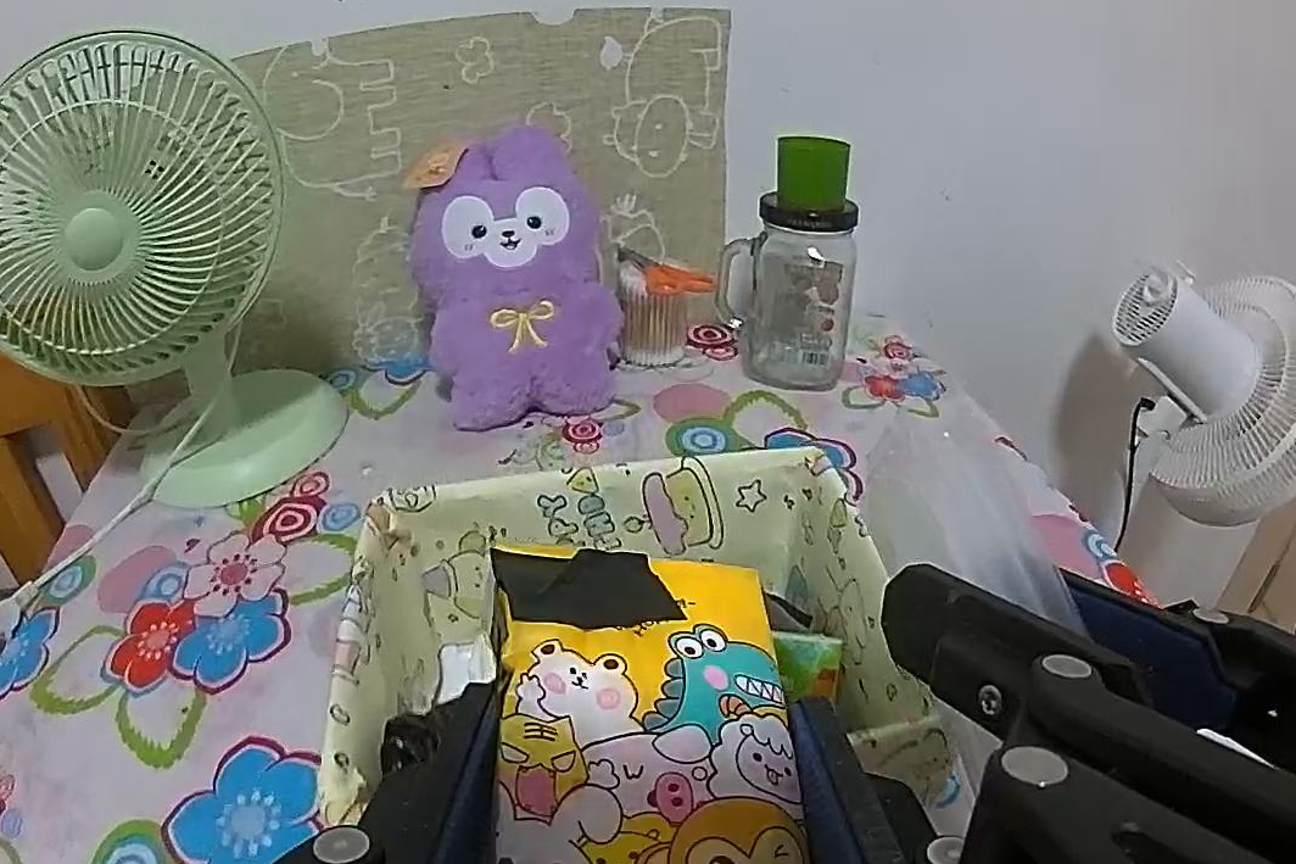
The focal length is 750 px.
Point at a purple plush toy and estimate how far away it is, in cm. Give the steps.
Position in the image: (517, 276)
Edge pixels: (422, 293), (600, 261)
Size in pixels = √((600 − 422)² + (293 − 261)²) = 181 px
True size ≈ 12.8 cm
Depth = focal length × true size / size in pixels = 750 × 12.8 / 181 = 53.0 cm
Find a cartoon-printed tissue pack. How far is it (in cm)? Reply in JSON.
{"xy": [651, 757], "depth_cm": 9.9}
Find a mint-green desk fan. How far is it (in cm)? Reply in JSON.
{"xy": [115, 233], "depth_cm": 29.9}
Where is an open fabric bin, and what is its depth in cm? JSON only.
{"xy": [608, 501], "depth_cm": 31.1}
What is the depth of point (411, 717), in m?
0.218
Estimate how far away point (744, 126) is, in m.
0.556
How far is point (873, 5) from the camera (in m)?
0.503
